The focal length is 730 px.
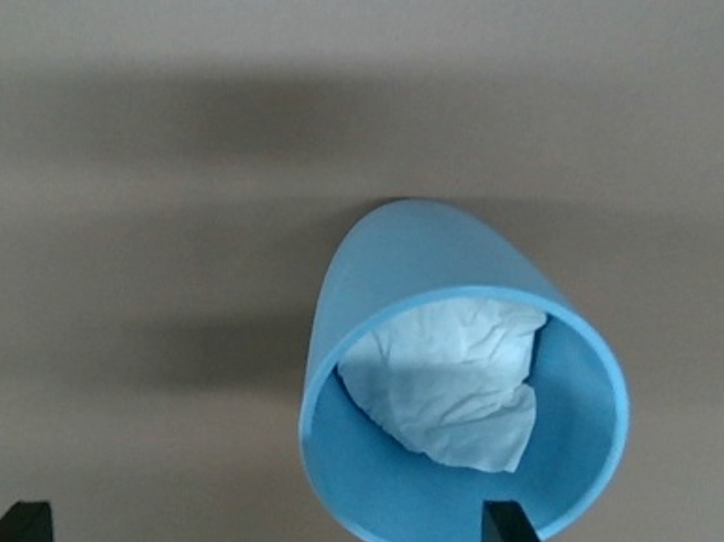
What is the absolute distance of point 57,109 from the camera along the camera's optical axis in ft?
0.781

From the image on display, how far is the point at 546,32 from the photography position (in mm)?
241

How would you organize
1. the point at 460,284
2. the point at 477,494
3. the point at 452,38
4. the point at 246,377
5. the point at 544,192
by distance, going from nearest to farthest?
the point at 460,284
the point at 477,494
the point at 452,38
the point at 544,192
the point at 246,377

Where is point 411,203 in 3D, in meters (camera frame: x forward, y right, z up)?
(0.252, 0.017, 0.024)

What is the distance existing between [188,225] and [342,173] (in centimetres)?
5.8

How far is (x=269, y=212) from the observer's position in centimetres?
25.9

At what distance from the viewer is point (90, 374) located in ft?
0.916

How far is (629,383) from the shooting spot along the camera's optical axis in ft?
0.981

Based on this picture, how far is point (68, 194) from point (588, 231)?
7.39 inches

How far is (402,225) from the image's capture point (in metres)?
0.223

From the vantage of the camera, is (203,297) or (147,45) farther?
(203,297)

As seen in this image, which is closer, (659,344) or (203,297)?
(203,297)

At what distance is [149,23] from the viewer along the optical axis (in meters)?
0.230

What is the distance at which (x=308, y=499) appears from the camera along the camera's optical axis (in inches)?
12.25

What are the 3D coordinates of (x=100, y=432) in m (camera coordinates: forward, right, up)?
(0.290, -0.106, -0.065)

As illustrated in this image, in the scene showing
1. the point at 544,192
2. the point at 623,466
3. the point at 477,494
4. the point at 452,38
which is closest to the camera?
the point at 477,494

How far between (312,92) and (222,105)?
0.101 feet

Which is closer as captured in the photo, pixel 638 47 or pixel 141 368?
pixel 638 47

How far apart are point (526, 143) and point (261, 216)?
0.096m

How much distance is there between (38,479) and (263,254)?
0.140m

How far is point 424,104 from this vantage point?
0.812 ft

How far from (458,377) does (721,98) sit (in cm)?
13.5

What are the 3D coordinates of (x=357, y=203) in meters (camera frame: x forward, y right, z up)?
(0.260, -0.002, 0.024)
